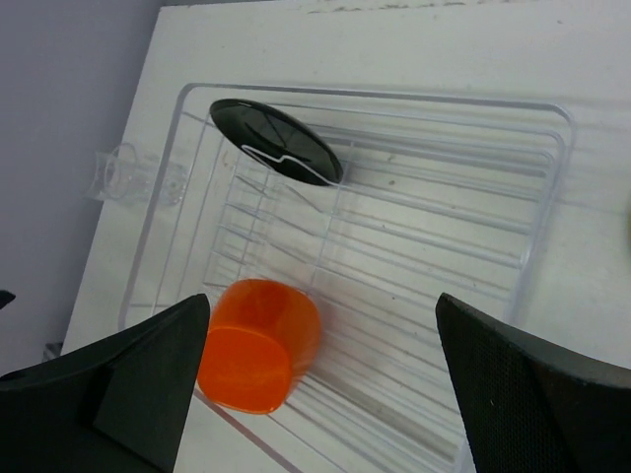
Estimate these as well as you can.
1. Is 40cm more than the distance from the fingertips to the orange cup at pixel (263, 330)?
yes
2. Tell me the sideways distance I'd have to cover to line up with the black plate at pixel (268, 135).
5.2cm to the left
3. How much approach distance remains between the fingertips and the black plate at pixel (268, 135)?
23.8cm
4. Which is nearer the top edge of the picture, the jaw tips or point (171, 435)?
the jaw tips
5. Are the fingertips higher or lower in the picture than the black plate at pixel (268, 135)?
lower
